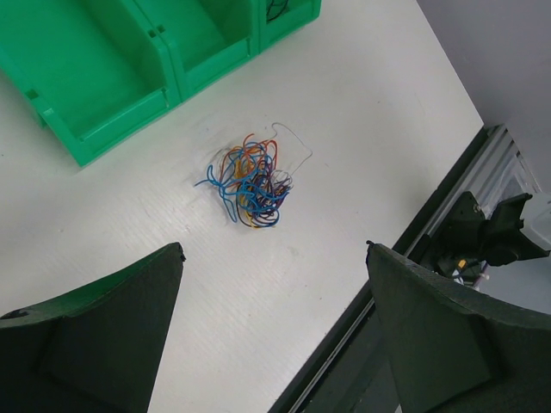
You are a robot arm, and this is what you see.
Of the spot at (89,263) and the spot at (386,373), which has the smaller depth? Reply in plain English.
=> The spot at (89,263).
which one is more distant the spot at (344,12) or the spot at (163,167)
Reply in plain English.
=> Probably the spot at (344,12).
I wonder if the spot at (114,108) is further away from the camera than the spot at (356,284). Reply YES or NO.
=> NO
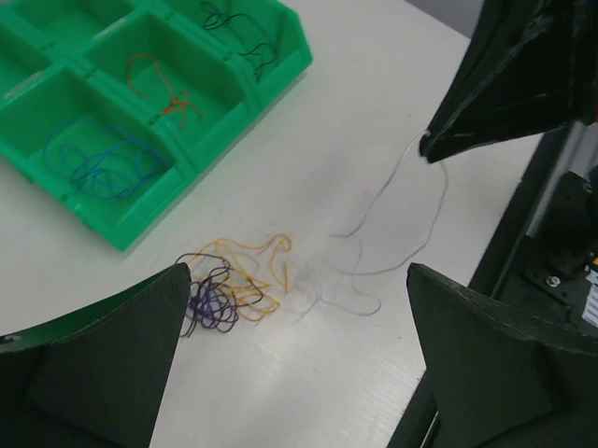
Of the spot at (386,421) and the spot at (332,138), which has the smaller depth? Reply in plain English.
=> The spot at (386,421).
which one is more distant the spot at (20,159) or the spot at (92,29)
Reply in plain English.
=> Probably the spot at (92,29).
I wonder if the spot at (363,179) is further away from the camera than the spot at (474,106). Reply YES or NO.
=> YES
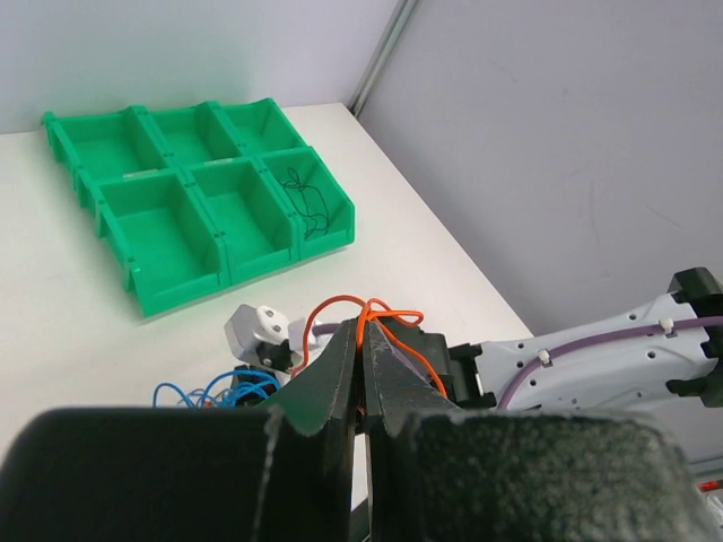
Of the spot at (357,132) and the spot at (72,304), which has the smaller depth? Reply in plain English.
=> The spot at (72,304).
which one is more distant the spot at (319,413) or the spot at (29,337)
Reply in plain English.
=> Probably the spot at (29,337).
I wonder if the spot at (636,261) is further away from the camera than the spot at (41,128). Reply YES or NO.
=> YES
